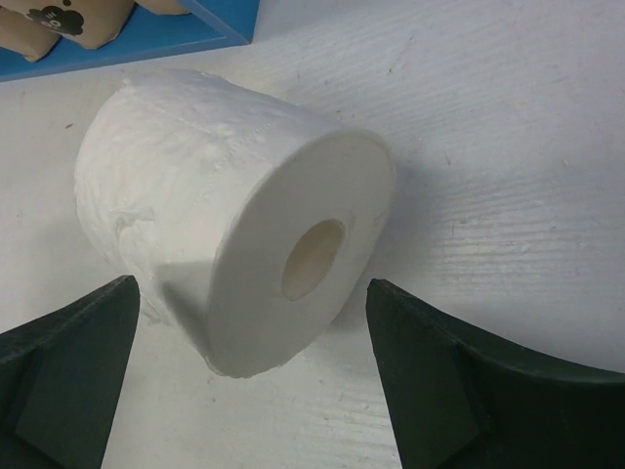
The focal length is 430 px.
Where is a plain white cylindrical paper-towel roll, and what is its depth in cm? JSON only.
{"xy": [240, 215], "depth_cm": 12.8}
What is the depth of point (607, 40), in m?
0.165
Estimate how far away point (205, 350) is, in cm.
14.9
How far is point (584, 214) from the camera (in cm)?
16.3
